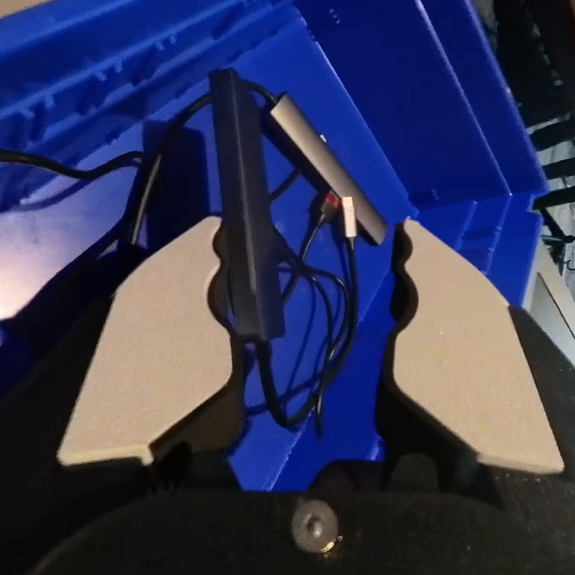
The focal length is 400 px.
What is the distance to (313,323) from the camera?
255 mm

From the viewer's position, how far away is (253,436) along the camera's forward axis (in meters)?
0.223

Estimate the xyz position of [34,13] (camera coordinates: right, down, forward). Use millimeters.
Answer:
(-51, -56, 79)

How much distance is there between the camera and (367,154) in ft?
0.999

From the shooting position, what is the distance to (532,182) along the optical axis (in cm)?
27.4

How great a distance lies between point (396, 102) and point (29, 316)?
0.262m

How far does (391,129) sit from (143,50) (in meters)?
0.225

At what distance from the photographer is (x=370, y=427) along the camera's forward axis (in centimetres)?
21.7

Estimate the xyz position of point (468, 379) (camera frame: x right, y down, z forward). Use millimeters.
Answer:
(33, 16, 71)

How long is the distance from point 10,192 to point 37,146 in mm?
32

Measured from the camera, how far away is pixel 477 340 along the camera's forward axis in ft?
0.256

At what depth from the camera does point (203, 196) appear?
0.698ft

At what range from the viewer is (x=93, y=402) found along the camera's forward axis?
0.234 ft

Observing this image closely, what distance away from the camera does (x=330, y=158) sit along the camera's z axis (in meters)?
0.252

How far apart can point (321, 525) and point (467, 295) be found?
58 millimetres

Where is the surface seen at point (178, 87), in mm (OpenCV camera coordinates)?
(-52, -98, 190)
